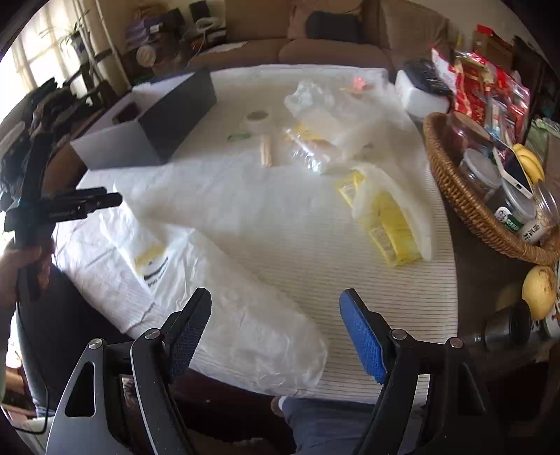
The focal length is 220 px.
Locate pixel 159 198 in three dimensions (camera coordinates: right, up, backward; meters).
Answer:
(-0.200, 0.058, -0.330)

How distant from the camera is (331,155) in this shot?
1.024 ft

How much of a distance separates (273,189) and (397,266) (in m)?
0.202

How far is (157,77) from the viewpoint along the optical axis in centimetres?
115.4

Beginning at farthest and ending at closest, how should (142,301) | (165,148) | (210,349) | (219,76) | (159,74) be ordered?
1. (159,74)
2. (219,76)
3. (165,148)
4. (142,301)
5. (210,349)

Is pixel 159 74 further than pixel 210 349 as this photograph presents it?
Yes

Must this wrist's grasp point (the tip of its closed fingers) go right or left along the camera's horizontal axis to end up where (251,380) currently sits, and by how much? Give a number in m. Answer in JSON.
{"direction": "left", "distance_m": 0.027}

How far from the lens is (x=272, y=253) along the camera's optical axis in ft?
0.854

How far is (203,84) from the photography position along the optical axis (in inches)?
16.53

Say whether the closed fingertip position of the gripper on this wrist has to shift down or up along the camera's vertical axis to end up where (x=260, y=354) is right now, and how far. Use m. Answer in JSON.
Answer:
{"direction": "down", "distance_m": 0.091}

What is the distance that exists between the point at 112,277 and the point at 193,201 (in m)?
0.179

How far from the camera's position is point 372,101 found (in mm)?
454

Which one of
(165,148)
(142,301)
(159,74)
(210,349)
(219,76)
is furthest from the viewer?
(159,74)

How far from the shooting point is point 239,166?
0.347 m

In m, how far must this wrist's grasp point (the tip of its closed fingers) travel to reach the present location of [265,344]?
0.112

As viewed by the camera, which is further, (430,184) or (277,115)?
(277,115)

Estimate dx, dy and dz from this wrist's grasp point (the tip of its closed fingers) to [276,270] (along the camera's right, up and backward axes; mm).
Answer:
(0, -8, -119)

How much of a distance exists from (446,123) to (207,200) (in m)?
0.454

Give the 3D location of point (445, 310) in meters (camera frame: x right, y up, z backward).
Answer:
(0.211, -0.098, -0.195)

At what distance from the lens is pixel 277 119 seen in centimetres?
41.5

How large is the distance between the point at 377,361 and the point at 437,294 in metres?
0.221

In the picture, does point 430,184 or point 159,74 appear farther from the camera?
point 159,74

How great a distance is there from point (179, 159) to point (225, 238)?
22.1 cm

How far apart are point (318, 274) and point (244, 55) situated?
1.274m

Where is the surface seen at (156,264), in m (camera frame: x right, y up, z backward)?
(-0.162, -0.043, -0.260)

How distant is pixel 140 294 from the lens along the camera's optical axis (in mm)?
242

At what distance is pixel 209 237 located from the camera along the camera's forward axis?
0.916 ft
